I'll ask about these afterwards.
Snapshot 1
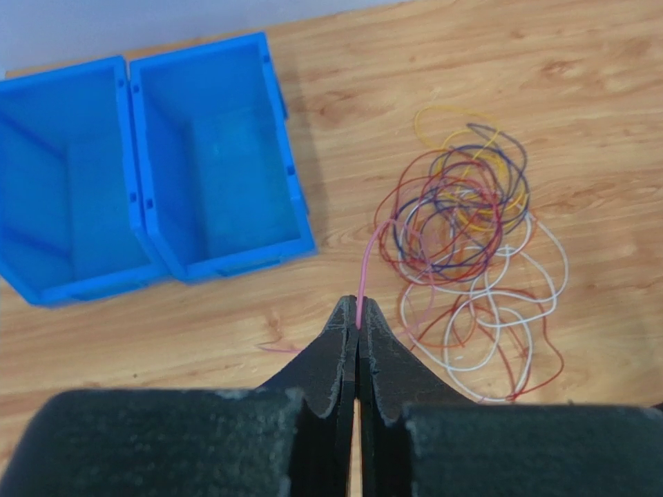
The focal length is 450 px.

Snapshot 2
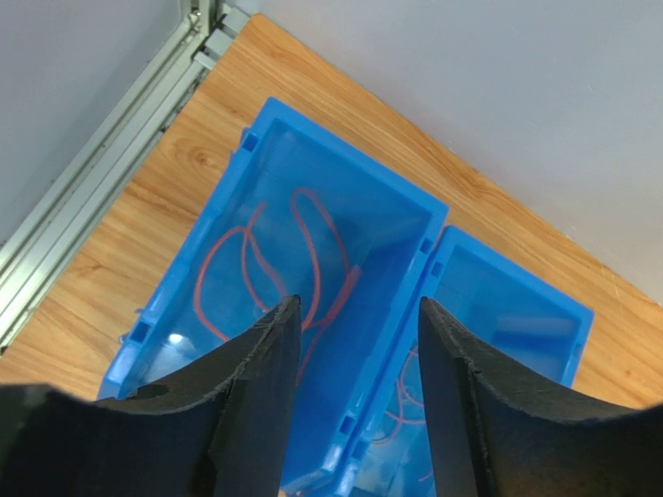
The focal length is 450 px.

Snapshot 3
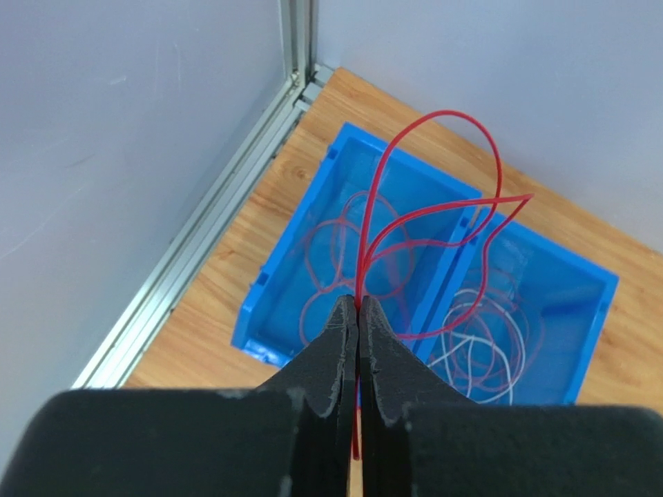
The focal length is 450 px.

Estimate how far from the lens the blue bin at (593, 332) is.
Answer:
40.5 cm
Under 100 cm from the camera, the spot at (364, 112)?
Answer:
yep
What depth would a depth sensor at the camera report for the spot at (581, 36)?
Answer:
35.3 cm
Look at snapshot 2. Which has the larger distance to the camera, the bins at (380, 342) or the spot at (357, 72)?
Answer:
the spot at (357, 72)
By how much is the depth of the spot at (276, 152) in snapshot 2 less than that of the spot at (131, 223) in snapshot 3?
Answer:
9.0 cm
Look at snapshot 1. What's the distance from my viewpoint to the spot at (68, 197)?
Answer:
58.4 cm
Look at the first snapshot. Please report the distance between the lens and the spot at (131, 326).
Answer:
53.5 cm
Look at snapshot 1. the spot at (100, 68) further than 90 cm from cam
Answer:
nope
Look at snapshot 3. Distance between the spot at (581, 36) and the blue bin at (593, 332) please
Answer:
26.2 cm
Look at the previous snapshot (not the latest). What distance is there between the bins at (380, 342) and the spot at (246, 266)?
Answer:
14.8 cm
